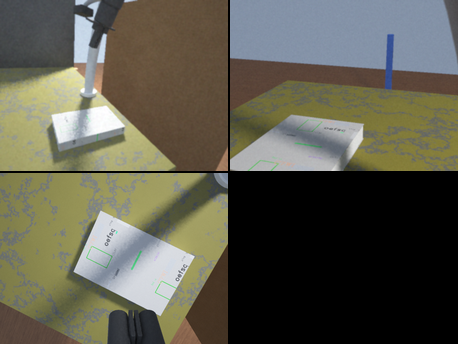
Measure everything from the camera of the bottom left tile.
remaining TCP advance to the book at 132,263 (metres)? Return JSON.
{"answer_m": 0.255}
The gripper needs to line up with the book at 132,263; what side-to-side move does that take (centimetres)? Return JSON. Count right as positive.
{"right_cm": 2.8}
